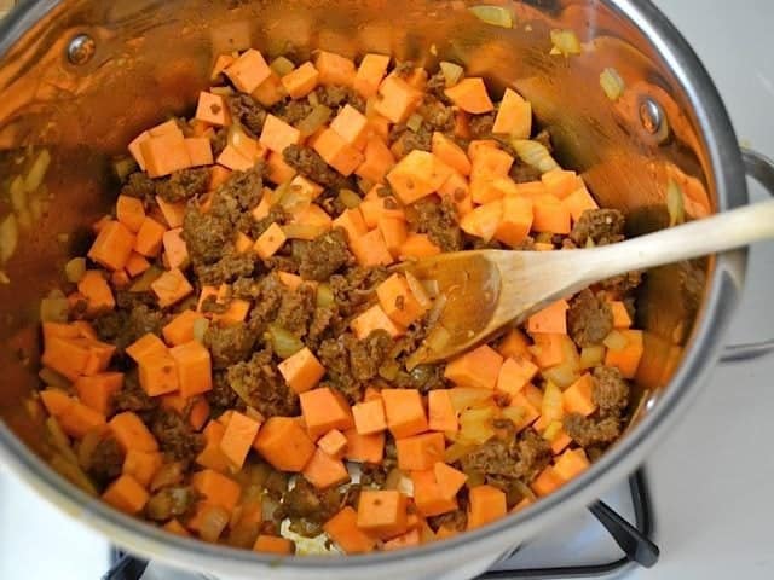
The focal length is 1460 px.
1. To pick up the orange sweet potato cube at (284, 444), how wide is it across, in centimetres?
1.8 centimetres
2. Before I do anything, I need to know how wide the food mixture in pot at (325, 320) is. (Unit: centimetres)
23.4 centimetres
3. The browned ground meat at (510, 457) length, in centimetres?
3.3 centimetres
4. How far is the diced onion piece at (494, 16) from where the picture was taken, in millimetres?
576 millimetres
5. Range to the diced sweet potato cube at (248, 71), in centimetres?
59.8 centimetres
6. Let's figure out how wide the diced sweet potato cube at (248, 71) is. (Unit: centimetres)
1.7 centimetres
